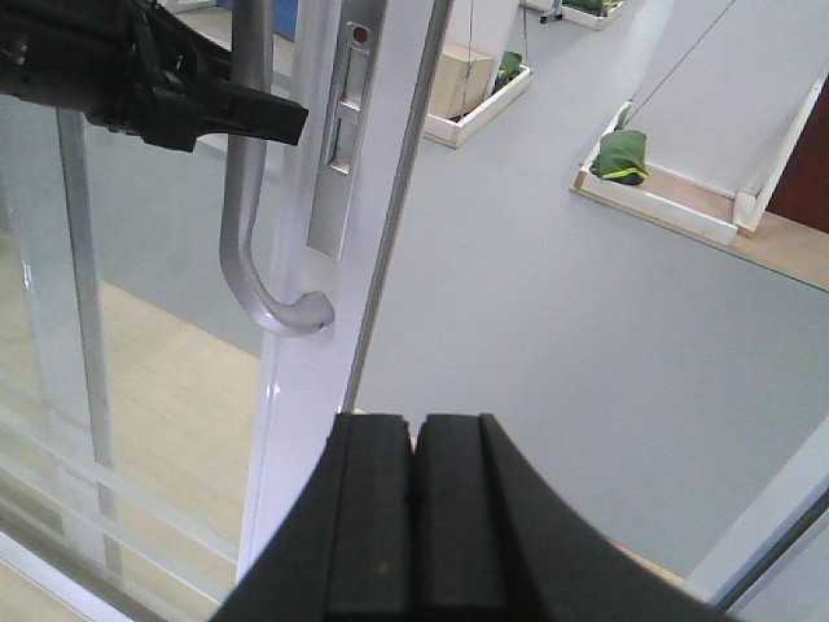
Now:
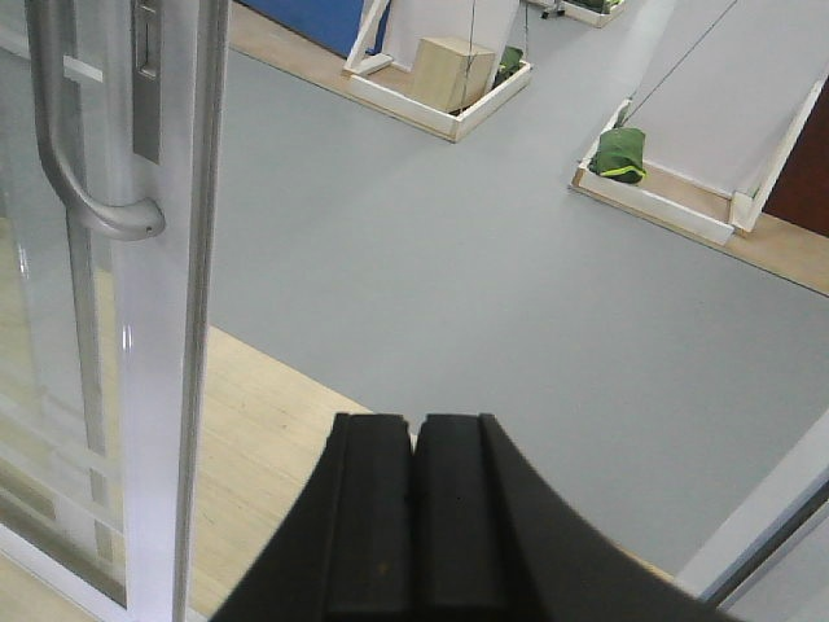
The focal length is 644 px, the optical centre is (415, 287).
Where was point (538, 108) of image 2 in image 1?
[538, 112]
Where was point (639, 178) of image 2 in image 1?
[641, 179]
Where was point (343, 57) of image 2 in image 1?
hidden
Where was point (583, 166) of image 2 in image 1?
[585, 169]
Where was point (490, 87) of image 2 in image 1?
[490, 92]
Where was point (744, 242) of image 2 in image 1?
[748, 242]
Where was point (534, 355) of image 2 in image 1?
[539, 359]
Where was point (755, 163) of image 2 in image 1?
[758, 163]
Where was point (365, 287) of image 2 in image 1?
hidden
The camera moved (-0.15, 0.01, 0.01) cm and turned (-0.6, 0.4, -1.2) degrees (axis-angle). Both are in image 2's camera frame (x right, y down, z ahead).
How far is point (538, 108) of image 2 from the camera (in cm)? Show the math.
Match in image 1: (538, 112)
Lens distortion: small
Corrected for the turn = (538, 112) rotated by (0.6, -0.4, 1.2) degrees = (537, 108)
Shift in x = 537 - 538 = -1 px, too small to triangulate
Estimated depth ≈ 309.0 cm
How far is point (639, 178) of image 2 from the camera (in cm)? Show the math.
Match in image 1: (641, 179)
Lens distortion: small
Corrected for the turn = (641, 179) rotated by (0.6, -0.4, 1.2) degrees = (639, 177)
Shift in y = 177 - 178 = -1 px, too small to triangulate
Estimated depth ≈ 241.8 cm
